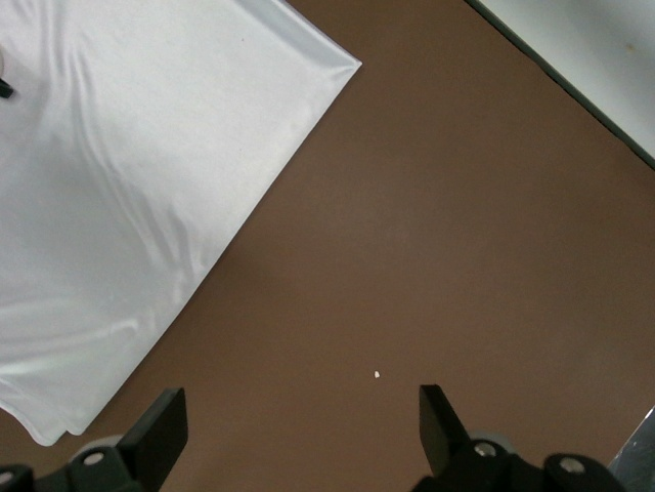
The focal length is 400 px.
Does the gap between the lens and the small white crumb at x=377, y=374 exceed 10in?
yes
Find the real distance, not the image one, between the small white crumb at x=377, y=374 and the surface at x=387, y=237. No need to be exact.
approximately 8in
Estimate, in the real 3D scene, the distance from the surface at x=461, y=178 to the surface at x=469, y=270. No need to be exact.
approximately 6in
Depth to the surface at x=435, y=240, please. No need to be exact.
approximately 24in
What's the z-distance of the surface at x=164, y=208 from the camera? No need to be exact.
approximately 22in
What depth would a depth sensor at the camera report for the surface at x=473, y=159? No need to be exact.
approximately 23in
